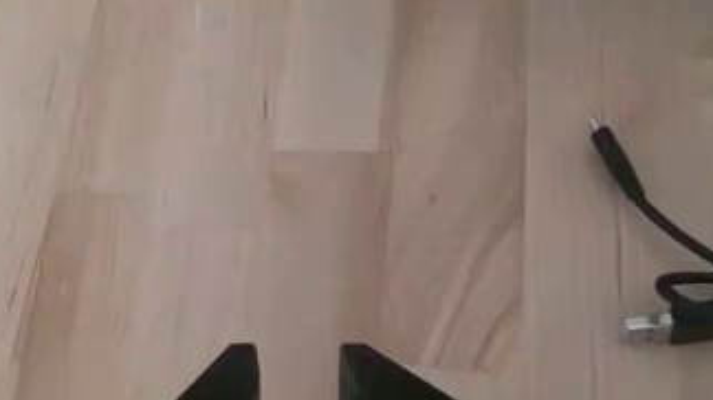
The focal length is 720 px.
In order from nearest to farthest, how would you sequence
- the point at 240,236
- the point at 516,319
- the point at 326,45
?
the point at 516,319 < the point at 240,236 < the point at 326,45

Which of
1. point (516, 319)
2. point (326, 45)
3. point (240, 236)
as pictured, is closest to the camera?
point (516, 319)

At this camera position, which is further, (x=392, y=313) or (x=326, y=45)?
(x=326, y=45)

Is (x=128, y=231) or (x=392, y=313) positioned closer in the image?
(x=392, y=313)

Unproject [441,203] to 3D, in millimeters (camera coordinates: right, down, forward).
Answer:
(29, 2, 264)

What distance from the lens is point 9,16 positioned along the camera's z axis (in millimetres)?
324

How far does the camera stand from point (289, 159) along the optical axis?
278 mm

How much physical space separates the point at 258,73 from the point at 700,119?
0.522ft

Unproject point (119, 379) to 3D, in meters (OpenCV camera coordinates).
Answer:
(-0.088, 0.067, 0.254)

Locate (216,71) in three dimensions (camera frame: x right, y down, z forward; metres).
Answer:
(-0.059, -0.053, 0.296)

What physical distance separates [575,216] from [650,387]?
0.196ft

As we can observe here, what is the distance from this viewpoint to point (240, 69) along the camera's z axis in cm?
29.5

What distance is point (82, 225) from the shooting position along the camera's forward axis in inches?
10.98

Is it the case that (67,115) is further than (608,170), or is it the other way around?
(67,115)

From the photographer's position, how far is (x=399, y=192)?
0.267m

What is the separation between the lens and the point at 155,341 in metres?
0.258

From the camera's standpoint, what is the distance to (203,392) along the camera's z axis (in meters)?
0.084

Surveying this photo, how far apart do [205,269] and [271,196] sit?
0.038 metres

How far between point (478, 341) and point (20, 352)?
174 mm

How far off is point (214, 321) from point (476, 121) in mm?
121

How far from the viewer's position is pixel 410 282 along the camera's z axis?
10.03 inches

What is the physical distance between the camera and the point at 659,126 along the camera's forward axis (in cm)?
26.4

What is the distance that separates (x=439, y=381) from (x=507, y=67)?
11.9 cm
